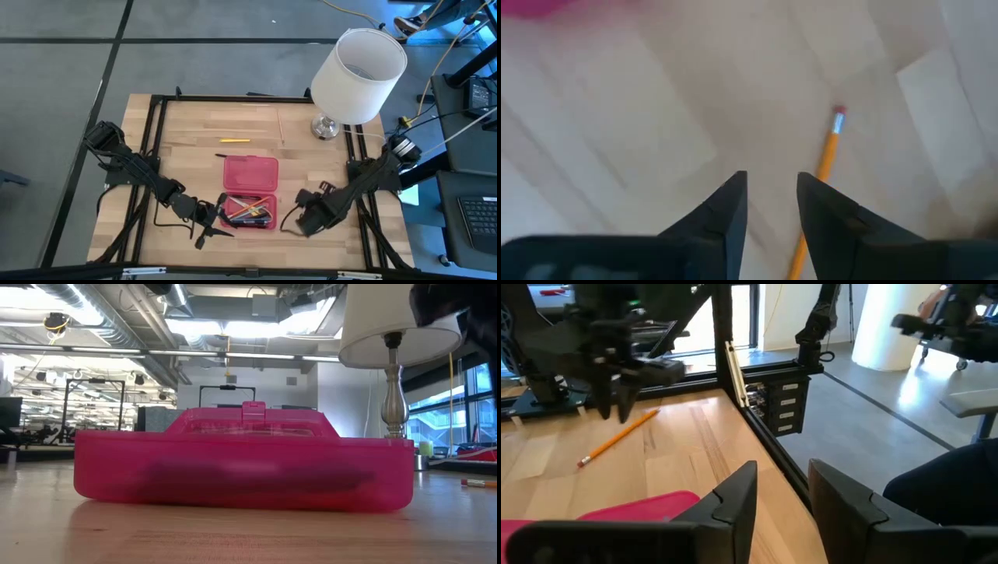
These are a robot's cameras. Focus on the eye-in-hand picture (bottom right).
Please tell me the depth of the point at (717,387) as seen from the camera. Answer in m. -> About 0.612 m
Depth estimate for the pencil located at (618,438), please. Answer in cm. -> About 43.2 cm
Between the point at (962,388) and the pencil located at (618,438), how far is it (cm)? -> About 324.6 cm
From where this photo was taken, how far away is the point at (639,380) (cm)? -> About 29.6 cm
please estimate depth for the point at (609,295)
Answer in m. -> About 0.262 m
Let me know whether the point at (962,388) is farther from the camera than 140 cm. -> Yes
